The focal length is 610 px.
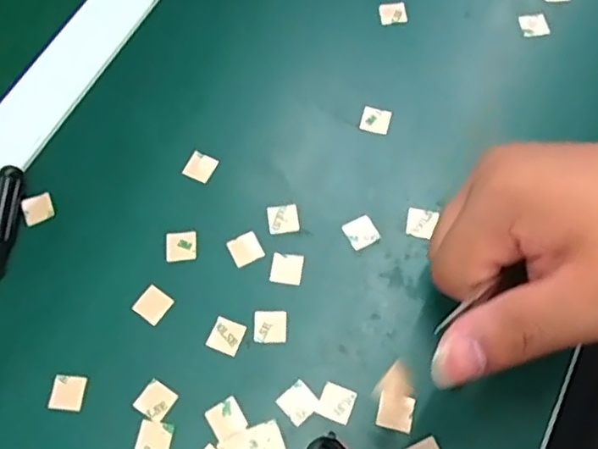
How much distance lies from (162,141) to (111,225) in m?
0.057

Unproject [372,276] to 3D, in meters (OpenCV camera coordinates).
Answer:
(0.037, 0.026, 0.303)

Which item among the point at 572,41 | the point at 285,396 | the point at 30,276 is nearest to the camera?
the point at 285,396

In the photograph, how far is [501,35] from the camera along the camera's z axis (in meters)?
0.361

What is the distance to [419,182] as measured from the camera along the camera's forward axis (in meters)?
0.324

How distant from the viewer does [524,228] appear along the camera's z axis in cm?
22.5

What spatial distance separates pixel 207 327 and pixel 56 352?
74mm

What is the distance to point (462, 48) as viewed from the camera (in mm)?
359

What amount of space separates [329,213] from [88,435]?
0.518ft

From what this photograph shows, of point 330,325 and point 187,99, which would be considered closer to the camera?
point 330,325

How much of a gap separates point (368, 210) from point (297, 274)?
0.051m

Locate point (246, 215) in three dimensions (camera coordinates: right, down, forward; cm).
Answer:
(-2.8, -0.5, 32.0)

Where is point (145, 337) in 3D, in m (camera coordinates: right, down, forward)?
(-0.075, 0.055, 0.296)

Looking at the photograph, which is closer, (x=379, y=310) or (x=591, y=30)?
(x=379, y=310)

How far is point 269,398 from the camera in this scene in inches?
11.09

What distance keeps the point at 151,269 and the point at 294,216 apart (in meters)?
0.079

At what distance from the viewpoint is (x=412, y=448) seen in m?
0.270

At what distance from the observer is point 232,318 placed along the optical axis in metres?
0.298

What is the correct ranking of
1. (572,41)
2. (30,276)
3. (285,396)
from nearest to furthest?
(285,396)
(30,276)
(572,41)

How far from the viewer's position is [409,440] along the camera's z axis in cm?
27.2

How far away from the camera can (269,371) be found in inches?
11.27

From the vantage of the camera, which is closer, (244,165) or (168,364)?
(168,364)

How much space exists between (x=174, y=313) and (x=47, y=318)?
63mm
